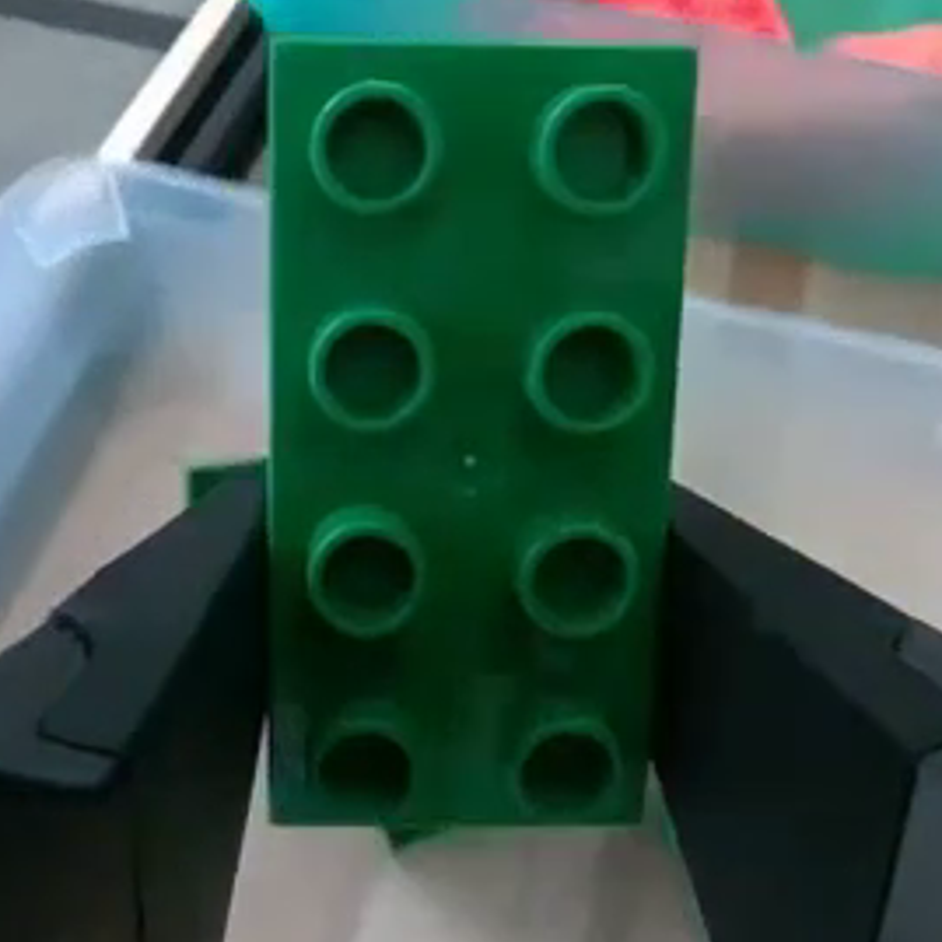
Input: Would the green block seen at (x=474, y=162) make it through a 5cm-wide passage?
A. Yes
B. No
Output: A. Yes
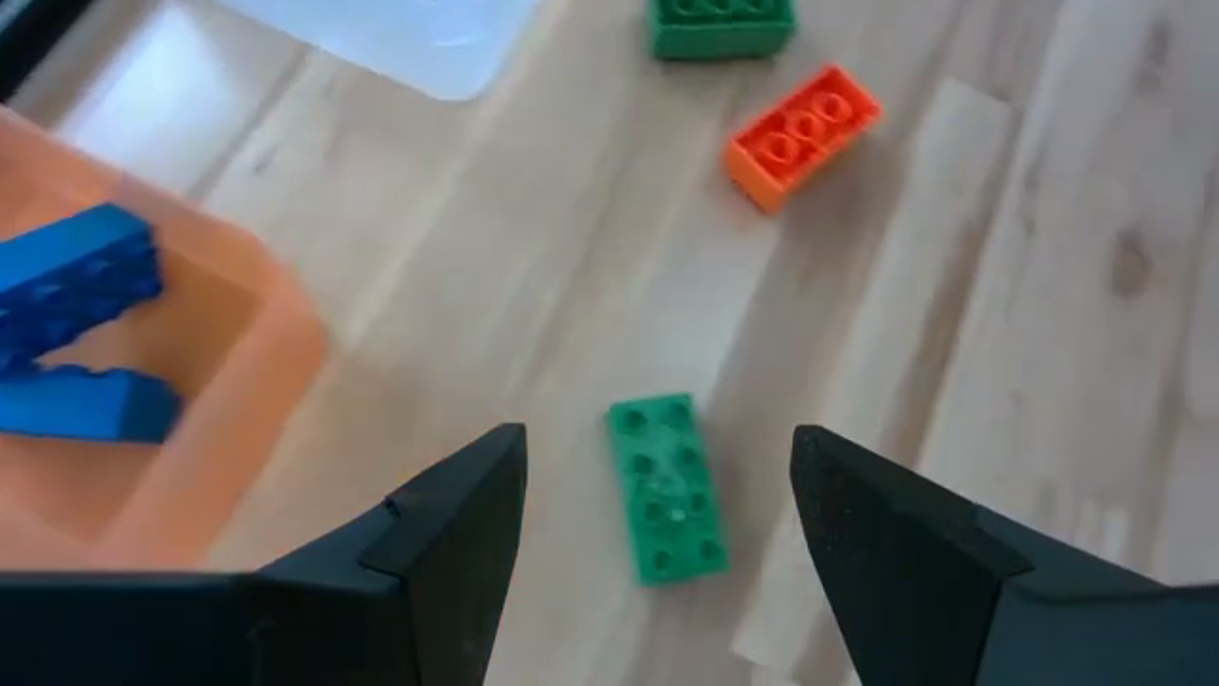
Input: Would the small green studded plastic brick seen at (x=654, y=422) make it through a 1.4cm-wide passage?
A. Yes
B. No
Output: B. No
